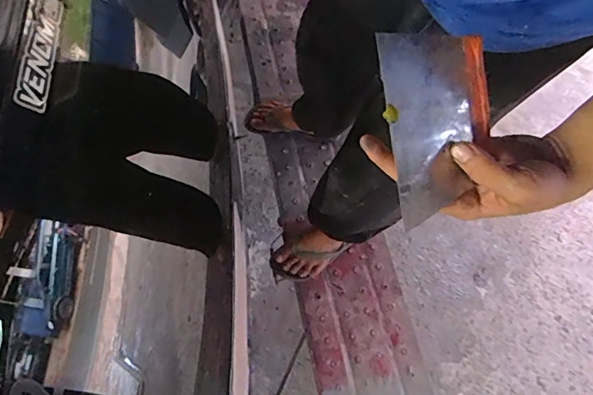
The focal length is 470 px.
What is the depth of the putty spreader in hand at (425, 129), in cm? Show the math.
Opposite edges: (387, 33), (410, 230)
Actual span ≈ 15.4 cm
Span in pixels = sqrt((410 - 387)^2 + (230 - 33)^2) = 198 px
Depth = focal length * actual span / span in pixels = 470 * 15.4 / 198 = 36.6 cm
